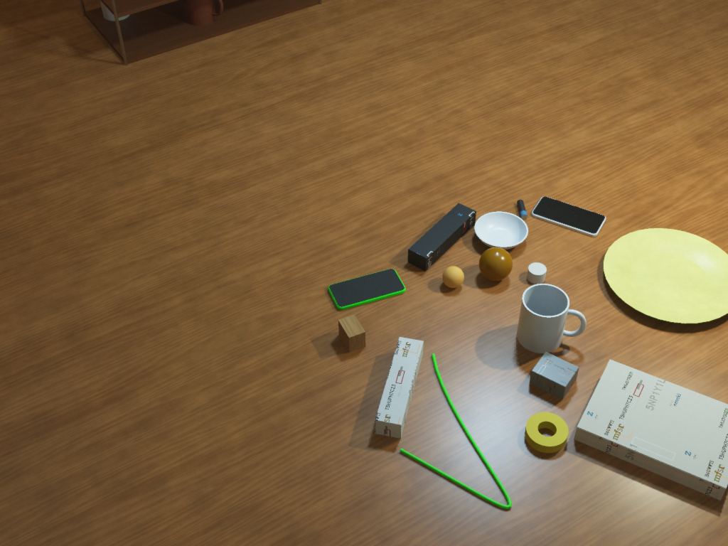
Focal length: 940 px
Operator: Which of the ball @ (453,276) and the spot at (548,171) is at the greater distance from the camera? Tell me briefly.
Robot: The more distant is the spot at (548,171).
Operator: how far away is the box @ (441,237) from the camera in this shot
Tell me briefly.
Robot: It's about 1.91 m away.
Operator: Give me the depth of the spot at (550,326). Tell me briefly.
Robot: Estimated at 1.68 m.
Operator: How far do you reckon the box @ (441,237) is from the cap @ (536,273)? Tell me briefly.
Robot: I'd say 0.21 m.
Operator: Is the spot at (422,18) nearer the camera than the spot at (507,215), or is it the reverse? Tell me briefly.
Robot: Going with the spot at (507,215).
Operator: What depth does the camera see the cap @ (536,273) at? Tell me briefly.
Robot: The depth is 1.85 m.
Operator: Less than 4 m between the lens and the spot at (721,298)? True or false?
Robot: True.
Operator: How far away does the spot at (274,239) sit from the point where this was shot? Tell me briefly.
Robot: 1.97 m, roughly.
